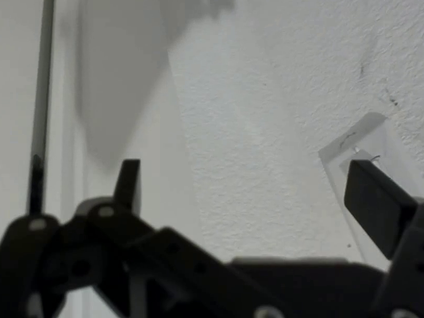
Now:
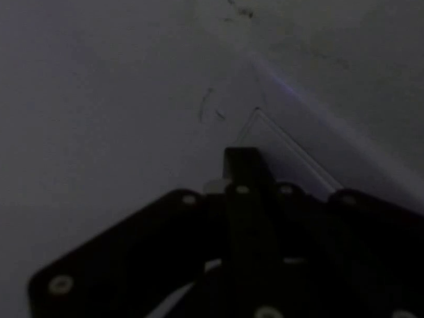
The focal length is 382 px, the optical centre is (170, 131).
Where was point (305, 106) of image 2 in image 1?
[406, 165]
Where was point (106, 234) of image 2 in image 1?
on the gripper
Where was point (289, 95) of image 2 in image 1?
[399, 156]
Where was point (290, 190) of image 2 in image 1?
on the gripper
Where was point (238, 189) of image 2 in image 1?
on the gripper
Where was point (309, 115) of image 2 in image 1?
[406, 171]
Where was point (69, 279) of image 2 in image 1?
on the gripper
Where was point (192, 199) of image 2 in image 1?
on the gripper
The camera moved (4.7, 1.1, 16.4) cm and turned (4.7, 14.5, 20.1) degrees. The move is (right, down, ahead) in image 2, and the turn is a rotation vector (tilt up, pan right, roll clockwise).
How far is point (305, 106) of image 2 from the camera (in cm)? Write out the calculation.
Same point in image 1: (406, 165)
Lens distortion: small
With the camera's turn undone = (406, 165) rotated by (-4.7, -14.5, -20.1) degrees = (293, 132)
Parallax in y = 132 - 106 = 26 px
Pixels from centre = 132 - 131 = 1 px
Depth = (focal length * move down - pixels from centre * move ahead) / parallax = (382 * 1.1 - 1 * 16.4) / 26 = (420.2 - 16.4) / 26 = 403.8 / 26 = 15.5 cm
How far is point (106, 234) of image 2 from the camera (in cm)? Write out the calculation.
Same point in image 1: it moves with the camera, so can't triangulate
Depth ≈ 10.4 cm
